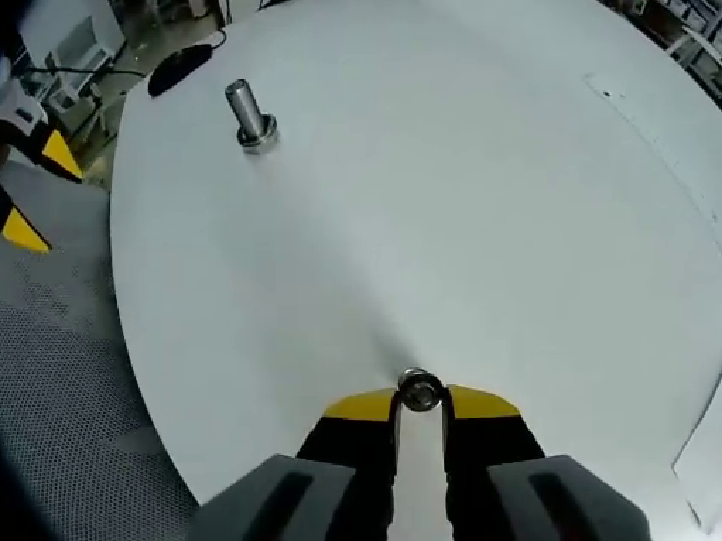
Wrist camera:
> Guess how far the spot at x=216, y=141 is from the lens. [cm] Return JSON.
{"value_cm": 24.8}
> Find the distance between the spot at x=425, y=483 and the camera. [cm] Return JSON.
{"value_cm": 14.6}
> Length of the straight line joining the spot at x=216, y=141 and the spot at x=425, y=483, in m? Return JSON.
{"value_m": 0.326}
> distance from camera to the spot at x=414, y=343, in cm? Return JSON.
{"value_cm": 17.5}
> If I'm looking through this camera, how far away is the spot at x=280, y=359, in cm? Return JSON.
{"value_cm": 18.0}
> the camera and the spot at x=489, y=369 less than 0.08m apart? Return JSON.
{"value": false}
